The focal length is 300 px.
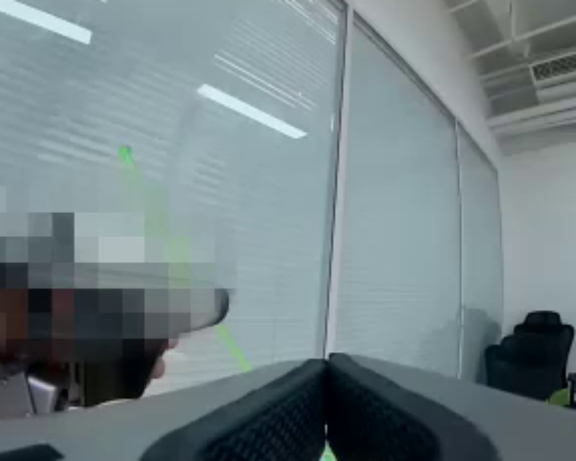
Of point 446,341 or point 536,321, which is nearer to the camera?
point 446,341

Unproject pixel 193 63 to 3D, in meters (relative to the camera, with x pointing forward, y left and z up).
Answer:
(0.663, 0.235, 0.393)

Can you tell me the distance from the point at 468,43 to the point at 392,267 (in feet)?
7.944

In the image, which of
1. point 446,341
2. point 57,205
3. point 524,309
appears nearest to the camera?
point 57,205

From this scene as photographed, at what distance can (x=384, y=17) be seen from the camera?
1.233 metres

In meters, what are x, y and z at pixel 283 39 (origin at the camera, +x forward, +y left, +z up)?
(0.833, 0.027, 0.583)

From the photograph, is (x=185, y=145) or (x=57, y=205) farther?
(x=185, y=145)

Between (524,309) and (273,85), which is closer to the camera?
(273,85)

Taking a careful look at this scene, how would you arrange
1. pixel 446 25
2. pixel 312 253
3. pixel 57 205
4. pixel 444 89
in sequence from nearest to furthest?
pixel 57 205
pixel 312 253
pixel 444 89
pixel 446 25

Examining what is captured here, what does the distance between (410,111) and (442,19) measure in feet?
4.106

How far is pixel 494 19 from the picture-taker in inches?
68.03

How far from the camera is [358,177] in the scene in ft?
3.281

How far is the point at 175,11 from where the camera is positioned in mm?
630

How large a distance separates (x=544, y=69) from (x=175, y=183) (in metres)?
2.566

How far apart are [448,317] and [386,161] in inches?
34.69

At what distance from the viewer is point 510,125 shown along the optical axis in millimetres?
2117

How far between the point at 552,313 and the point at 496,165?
4.508 feet

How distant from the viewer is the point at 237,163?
2.397 ft

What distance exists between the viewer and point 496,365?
5.233ft

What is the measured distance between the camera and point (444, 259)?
1.390m

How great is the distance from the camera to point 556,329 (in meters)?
1.814

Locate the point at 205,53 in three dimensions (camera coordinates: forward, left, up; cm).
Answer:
(68.0, 21.4, 43.1)

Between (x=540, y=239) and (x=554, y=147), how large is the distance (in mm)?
889
